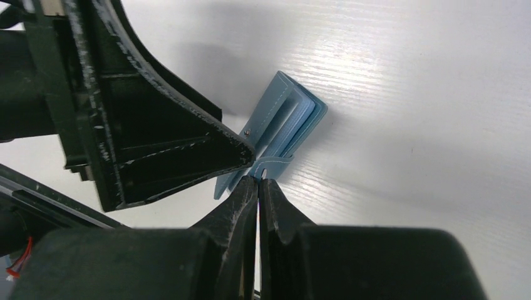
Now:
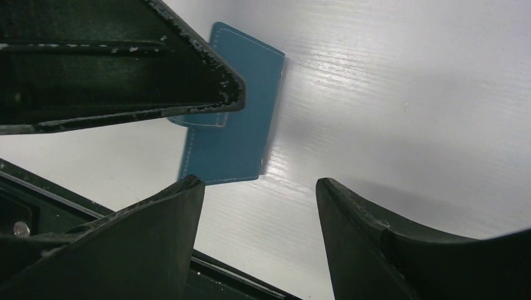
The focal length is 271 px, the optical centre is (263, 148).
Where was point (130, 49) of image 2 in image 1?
[190, 144]
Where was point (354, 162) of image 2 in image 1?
[365, 197]
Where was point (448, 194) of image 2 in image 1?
[452, 229]
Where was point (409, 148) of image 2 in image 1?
[416, 186]
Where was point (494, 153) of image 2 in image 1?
[494, 193]
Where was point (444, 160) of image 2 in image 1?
[448, 198]
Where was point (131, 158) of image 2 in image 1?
hidden
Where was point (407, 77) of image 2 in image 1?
[414, 122]
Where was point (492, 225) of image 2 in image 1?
[494, 258]
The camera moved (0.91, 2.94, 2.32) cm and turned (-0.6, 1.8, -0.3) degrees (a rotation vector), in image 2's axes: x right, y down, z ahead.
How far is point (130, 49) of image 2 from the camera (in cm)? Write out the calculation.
Same point in image 1: (190, 144)
Lens distortion: small
Without the rotation = (190, 144) rotated by (0.6, -1.8, 0.3) degrees = (181, 141)
Parallax in y = 141 - 49 = 92 px
Pixels from centre = 141 - 148 = -7 px
Depth = (focal length × move down - pixels from centre × move ahead) / parallax = (271 × 2.94 - (-7) × 2.32) / 92 = (796.74 - (-16.24)) / 92 = 812.98 / 92 = 8.8 cm
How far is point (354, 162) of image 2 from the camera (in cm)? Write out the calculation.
Same point in image 1: (365, 197)
Lens distortion: small
Without the rotation = (365, 197) rotated by (0.6, -1.8, 0.3) degrees = (355, 194)
Parallax in y = 194 - 162 = 32 px
Pixels from centre = 194 - 148 = 46 px
Depth = (focal length × move down - pixels from centre × move ahead) / parallax = (271 × 2.94 - 46 × 2.32) / 32 = (796.74 - 106.72) / 32 = 690.02 / 32 = 21.6 cm
